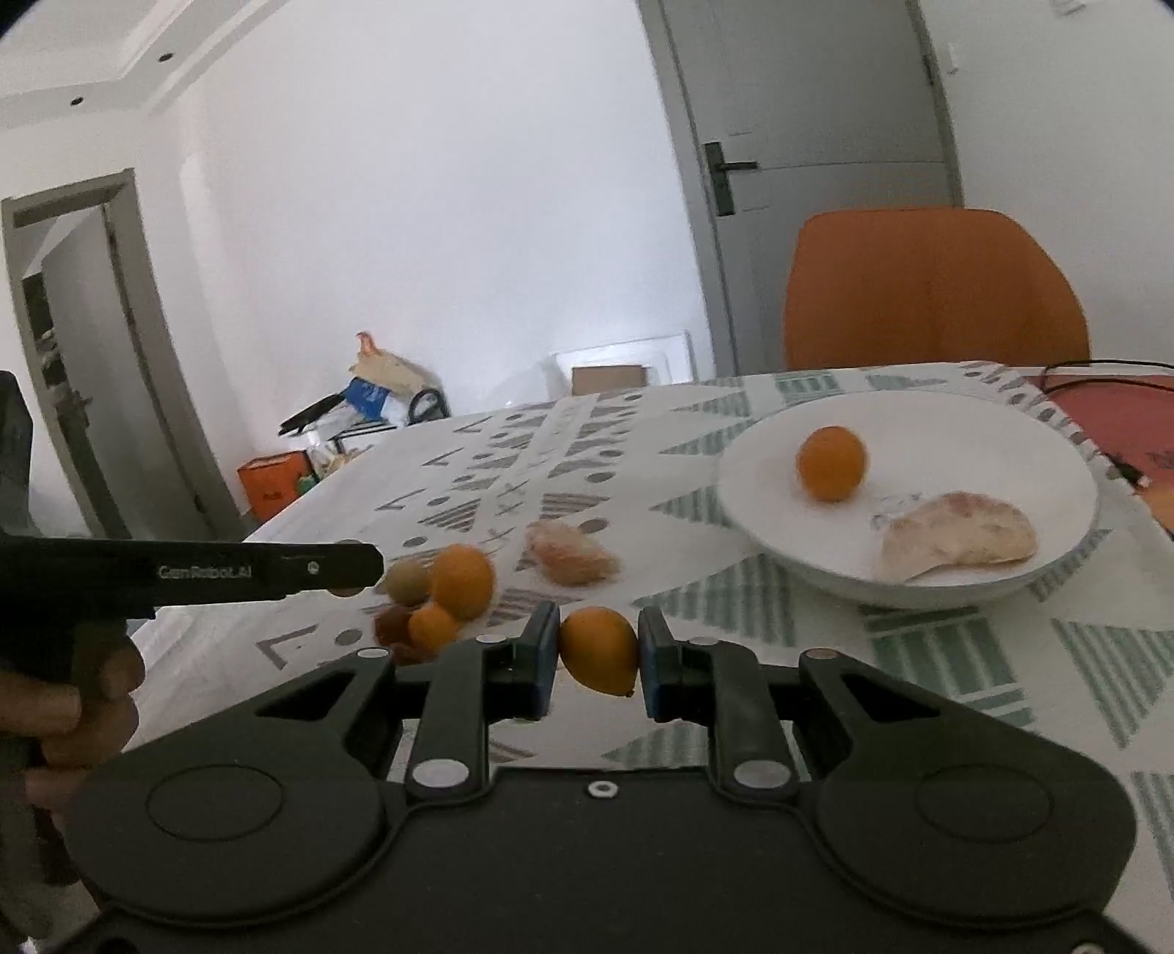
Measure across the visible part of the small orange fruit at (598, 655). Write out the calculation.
Physical size ≈ 2.0 cm
Edge pixels: (598, 607), (598, 692)
Apparent size = 692 − 607 = 85 px
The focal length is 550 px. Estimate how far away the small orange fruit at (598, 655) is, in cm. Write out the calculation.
Depth = focal length × physical size ÷ apparent size = 550 × 2.0 ÷ 85 = 12.9 cm
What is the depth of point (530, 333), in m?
1.808
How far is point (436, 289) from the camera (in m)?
1.813
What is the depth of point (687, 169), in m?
1.432
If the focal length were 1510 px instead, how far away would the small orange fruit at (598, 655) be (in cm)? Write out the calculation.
Depth = focal length × physical size ÷ apparent size = 1510 × 2.0 ÷ 85 = 35.5 cm
